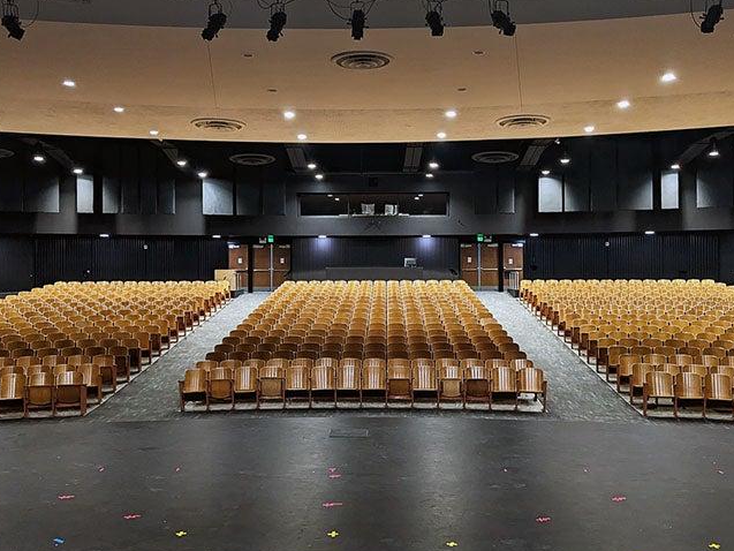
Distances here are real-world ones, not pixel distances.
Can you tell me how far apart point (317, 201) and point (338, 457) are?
1886cm

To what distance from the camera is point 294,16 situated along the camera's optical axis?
8.47 m

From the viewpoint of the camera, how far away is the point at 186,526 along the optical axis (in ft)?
15.2

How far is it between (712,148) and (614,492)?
59.0 ft

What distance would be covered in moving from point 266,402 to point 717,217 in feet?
61.1

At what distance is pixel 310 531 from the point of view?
179 inches

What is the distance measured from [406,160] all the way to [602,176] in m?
7.02

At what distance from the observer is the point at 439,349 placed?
385 inches

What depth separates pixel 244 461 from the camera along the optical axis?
19.8 ft

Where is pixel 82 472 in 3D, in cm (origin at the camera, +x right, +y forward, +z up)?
(-253, 576, -174)

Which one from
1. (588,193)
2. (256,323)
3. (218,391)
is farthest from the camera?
(588,193)

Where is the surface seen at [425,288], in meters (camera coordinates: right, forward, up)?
(1.67, 18.27, -0.37)

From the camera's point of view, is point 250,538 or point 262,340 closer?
point 250,538

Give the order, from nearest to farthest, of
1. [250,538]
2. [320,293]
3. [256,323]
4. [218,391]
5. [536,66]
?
[250,538] < [218,391] < [536,66] < [256,323] < [320,293]

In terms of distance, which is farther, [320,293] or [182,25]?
[320,293]

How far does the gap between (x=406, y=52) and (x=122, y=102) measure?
6063 mm

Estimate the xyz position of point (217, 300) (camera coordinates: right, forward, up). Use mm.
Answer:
(-4399, 18940, -724)

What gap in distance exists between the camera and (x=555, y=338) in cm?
1385

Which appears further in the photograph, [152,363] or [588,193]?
[588,193]

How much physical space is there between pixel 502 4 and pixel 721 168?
1658 centimetres

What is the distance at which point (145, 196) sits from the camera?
23.3 meters

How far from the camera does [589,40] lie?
897cm

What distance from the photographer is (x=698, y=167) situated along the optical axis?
21722 mm
